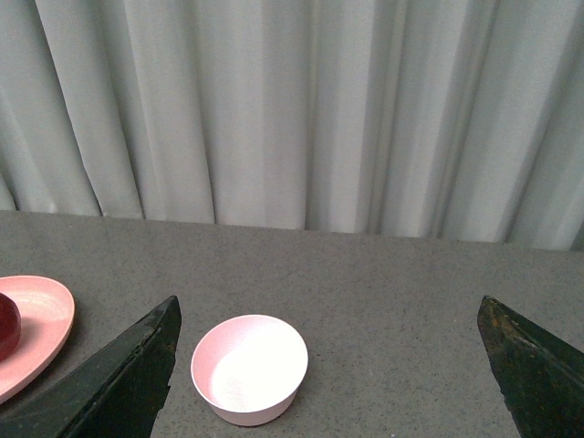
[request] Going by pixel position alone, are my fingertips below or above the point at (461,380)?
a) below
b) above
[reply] b) above
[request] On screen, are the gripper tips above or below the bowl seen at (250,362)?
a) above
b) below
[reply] a) above
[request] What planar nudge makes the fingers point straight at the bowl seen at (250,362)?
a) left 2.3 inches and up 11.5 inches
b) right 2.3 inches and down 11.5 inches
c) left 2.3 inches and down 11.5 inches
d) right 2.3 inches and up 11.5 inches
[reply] c) left 2.3 inches and down 11.5 inches
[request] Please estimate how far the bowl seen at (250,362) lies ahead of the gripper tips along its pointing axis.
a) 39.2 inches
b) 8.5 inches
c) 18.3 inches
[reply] b) 8.5 inches
